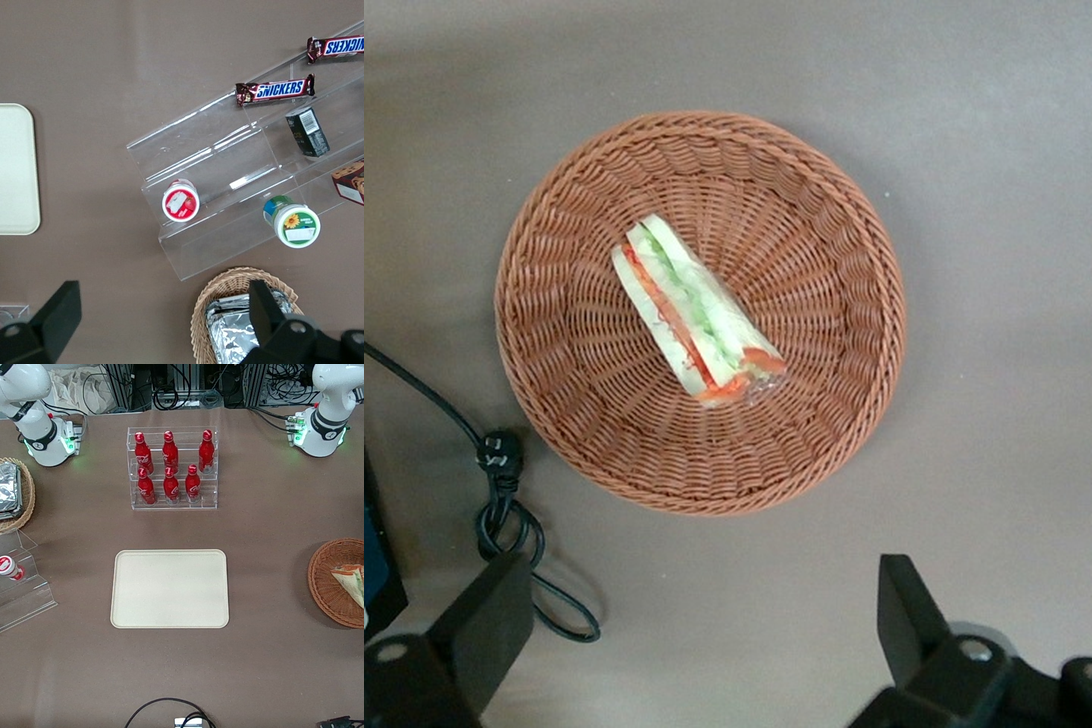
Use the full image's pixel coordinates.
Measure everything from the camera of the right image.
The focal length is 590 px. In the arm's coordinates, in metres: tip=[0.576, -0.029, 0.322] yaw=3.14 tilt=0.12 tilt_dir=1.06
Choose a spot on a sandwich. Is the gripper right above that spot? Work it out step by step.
Sandwich: at (697, 331)
Where the gripper would land: (749, 371)
Error right in the picture ≈ -0.034 m
Error up in the picture ≈ 0.022 m
Picture right, in the arm's axes = (cos(yaw), sin(yaw)) = (cos(3.14), sin(3.14)) = (-1.000, 0.002)
Picture up, in the arm's axes = (-sin(yaw), cos(yaw)) = (-0.002, -1.000)
Move = error right * picture right + error up * picture up = -0.034 * (-1.000, 0.002) + 0.022 * (-0.002, -1.000) = (0.034, -0.022) m
Target = tip + move = (0.576, -0.029) + (0.034, -0.022) = (0.610, -0.051) m
Length of the move = sqrt(0.034^2 + (-0.022)^2) = 0.040 m
Lined up (within 0.02 m)? 0.040 >= 0.02, so no
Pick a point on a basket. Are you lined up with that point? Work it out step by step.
Basket: at (567, 213)
Where the gripper would land: (749, 371)
Error right in the picture ≈ -0.133 m
Error up in the picture ≈ 0.093 m
Picture right, in the arm's axes = (cos(yaw), sin(yaw)) = (cos(3.14), sin(3.14)) = (-1.000, 0.002)
Picture up, in the arm's axes = (-sin(yaw), cos(yaw)) = (-0.002, -1.000)
Move = error right * picture right + error up * picture up = -0.133 * (-1.000, 0.002) + 0.093 * (-0.002, -1.000) = (0.133, -0.093) m
Target = tip + move = (0.576, -0.029) + (0.133, -0.093) = (0.709, -0.122) m
Length of the move = sqrt(0.133^2 + (-0.093)^2) = 0.162 m
Lined up (within 0.02 m)? 0.162 >= 0.02, so no
